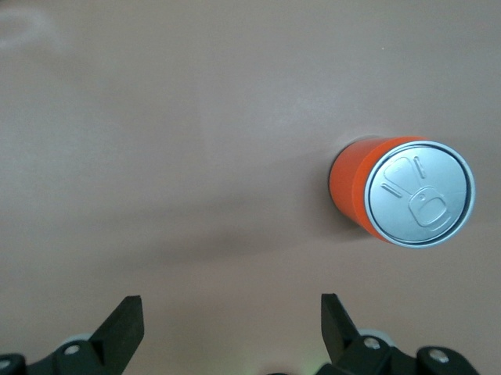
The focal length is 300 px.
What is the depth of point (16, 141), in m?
0.670
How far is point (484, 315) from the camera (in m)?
0.688
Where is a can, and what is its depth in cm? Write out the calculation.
Location: (405, 187)
Edge pixels: (385, 240), (418, 136)
Span in pixels = sqrt((418 - 385)^2 + (240 - 136)^2) = 109 px
True span: about 16.3 cm
Depth = focal length * true span / span in pixels = 300 * 16.3 / 109 = 44.9 cm
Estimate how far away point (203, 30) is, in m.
0.622
